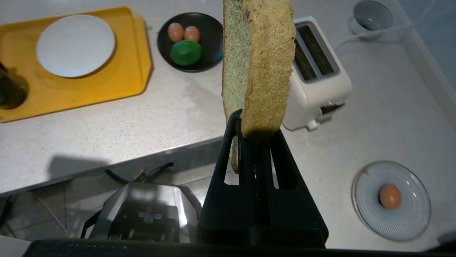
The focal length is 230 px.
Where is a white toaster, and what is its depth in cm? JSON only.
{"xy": [320, 92], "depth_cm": 46.9}
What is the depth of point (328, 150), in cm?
60.7
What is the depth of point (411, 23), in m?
0.704
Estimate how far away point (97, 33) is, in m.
0.657
